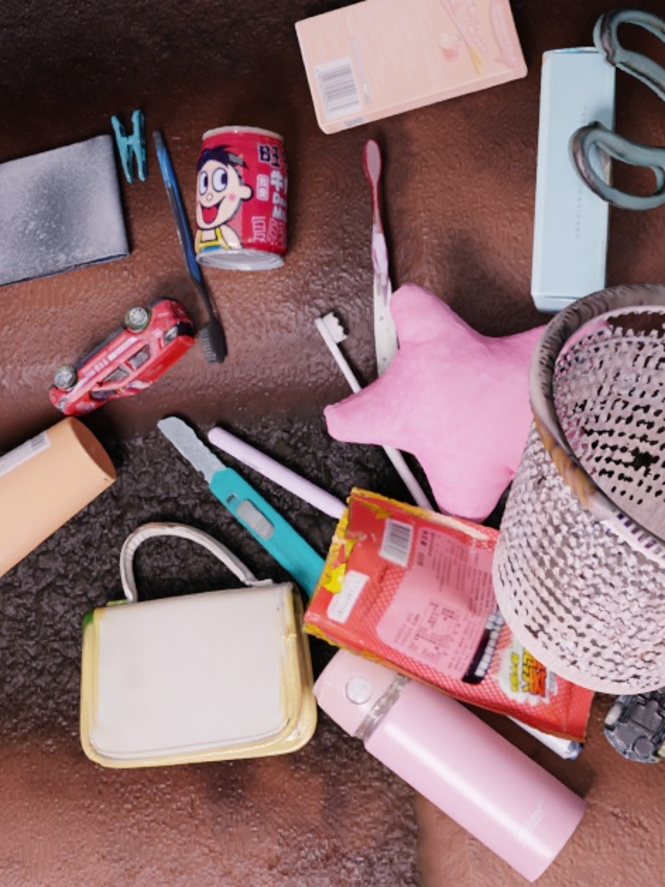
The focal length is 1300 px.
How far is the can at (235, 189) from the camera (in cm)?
94.8
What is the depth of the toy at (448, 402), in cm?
89.8
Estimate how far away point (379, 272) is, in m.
0.945
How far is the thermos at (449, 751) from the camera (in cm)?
89.6
